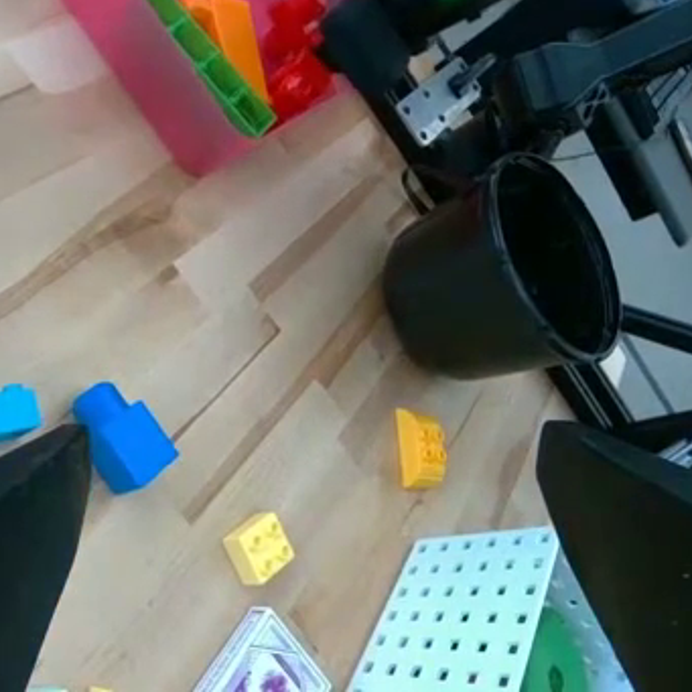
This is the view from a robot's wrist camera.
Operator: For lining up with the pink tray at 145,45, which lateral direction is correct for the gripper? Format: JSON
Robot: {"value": "left"}
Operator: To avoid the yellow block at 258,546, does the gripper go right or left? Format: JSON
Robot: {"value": "right"}
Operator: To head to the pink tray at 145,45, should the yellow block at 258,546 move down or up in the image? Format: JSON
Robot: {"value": "up"}
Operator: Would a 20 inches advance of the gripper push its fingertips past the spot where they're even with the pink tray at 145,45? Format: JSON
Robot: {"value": true}
